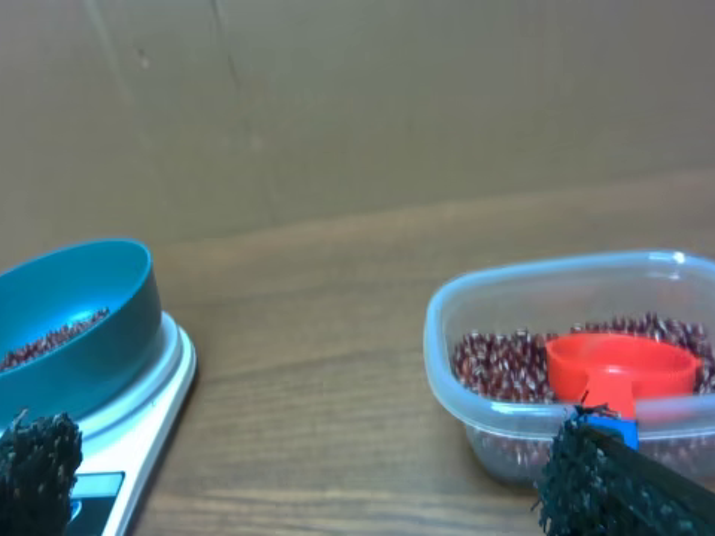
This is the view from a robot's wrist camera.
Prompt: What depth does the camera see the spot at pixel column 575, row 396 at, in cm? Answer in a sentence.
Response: The z-distance from the camera to the spot at pixel column 575, row 396 is 23.8 cm.

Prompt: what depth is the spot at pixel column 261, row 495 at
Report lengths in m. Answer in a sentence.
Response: The depth of the spot at pixel column 261, row 495 is 0.279 m.

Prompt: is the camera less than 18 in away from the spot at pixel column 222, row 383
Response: yes

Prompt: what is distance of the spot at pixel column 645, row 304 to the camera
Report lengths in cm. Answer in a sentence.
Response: The spot at pixel column 645, row 304 sits 29.5 cm from the camera.

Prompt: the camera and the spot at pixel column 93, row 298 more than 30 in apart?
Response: no

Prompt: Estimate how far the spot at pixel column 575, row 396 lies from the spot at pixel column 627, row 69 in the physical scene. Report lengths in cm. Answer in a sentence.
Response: The vector from the spot at pixel column 627, row 69 to the spot at pixel column 575, row 396 has a length of 39.1 cm.

